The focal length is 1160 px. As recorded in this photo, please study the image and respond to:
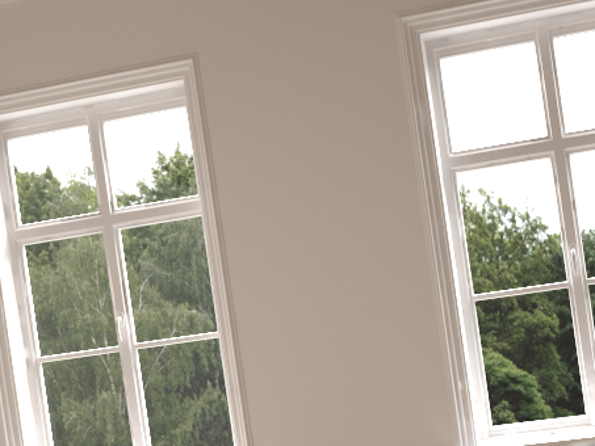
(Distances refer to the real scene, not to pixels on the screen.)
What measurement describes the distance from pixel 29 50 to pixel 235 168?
117 cm

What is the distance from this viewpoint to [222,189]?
5.39 meters

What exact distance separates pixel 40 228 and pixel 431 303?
78.7 inches

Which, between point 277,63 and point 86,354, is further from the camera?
point 86,354

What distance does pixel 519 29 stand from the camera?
5264 mm

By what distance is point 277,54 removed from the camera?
536cm

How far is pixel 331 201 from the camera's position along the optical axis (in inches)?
207

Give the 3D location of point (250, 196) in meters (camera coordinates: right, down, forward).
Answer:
(-0.21, -0.12, 5.35)

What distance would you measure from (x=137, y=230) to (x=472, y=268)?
1634 millimetres

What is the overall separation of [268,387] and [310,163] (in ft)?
3.40

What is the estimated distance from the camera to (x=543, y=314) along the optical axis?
5.20 metres

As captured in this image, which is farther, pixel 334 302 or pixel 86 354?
pixel 86 354

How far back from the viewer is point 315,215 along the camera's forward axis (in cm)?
527

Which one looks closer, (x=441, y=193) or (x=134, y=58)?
(x=441, y=193)

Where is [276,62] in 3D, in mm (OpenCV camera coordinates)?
(-92, -720, 5357)

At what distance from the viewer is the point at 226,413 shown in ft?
18.2

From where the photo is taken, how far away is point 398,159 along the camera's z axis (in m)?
5.19

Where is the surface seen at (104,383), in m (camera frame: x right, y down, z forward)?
(-0.94, 0.79, 5.70)

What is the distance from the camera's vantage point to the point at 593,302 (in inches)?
203

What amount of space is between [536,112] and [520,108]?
7 cm

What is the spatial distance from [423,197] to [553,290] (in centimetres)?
73
